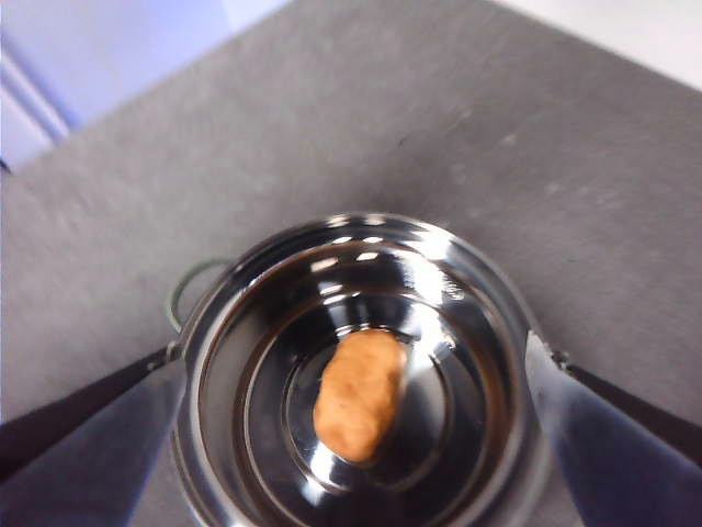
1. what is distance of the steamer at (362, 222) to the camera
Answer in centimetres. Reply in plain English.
The steamer at (362, 222) sits 35.5 centimeters from the camera.
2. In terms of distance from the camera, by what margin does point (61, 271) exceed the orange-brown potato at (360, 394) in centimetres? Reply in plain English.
The distance from the camera to point (61, 271) exceeds that to the orange-brown potato at (360, 394) by 20.8 centimeters.
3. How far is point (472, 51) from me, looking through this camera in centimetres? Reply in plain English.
The z-distance from the camera to point (472, 51) is 65.0 centimeters.
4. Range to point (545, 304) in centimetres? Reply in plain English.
In camera coordinates, point (545, 304) has a depth of 46.1 centimeters.
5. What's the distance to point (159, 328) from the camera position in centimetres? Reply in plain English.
The z-distance from the camera to point (159, 328) is 49.3 centimeters.
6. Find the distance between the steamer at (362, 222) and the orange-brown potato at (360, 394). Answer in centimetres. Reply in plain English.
Straight-line distance, the steamer at (362, 222) to the orange-brown potato at (360, 394): 12.0 centimeters.
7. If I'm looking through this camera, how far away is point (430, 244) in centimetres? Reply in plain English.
The depth of point (430, 244) is 34.3 centimeters.
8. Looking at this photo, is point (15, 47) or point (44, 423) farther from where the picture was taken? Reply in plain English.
Ranking point (15, 47) and point (44, 423) by depth, the farther comes out as point (15, 47).
